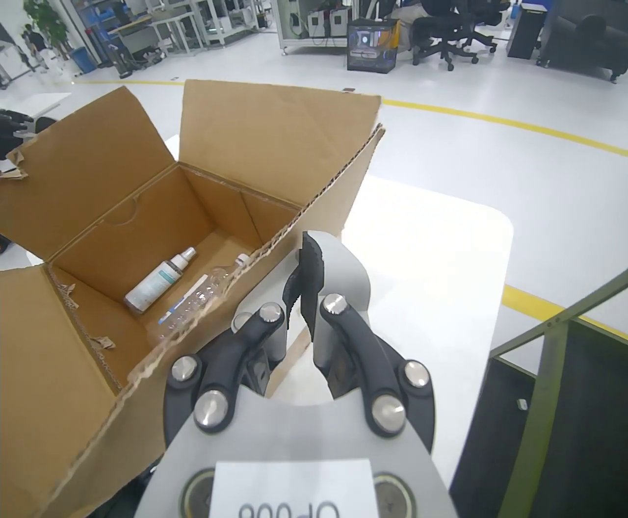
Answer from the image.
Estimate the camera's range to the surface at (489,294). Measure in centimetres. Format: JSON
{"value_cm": 33.4}
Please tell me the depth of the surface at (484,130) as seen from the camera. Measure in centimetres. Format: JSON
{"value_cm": 154.7}
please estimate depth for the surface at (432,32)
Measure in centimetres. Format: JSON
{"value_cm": 217.1}
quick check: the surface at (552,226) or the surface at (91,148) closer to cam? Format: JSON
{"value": "surface at (91,148)"}
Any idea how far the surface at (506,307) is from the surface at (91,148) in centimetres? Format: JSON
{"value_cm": 128.3}
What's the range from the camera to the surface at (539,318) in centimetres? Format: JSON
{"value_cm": 83.2}
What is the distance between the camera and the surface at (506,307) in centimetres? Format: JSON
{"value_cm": 87.8}
